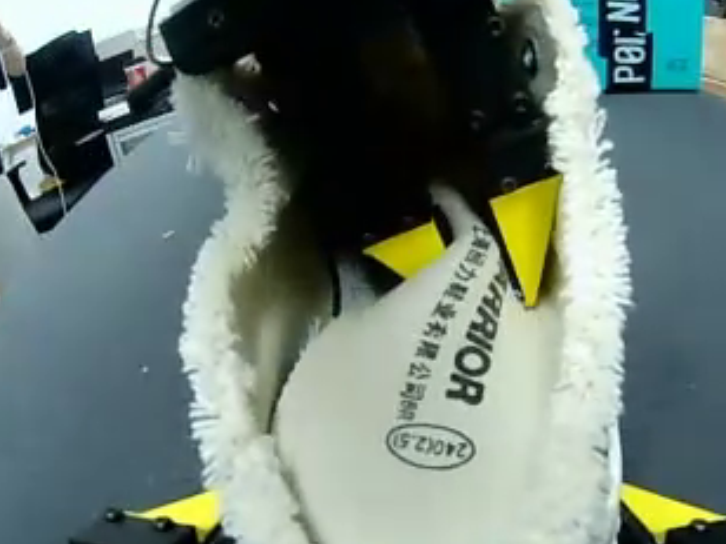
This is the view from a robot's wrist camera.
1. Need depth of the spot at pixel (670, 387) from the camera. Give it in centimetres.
approx. 12.4 centimeters
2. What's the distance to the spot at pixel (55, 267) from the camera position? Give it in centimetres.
approx. 29.4 centimeters
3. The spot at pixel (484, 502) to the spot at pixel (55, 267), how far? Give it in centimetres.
approx. 32.5 centimeters
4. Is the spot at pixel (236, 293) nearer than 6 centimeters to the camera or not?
no
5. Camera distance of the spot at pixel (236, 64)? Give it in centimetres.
approx. 10.9 centimeters
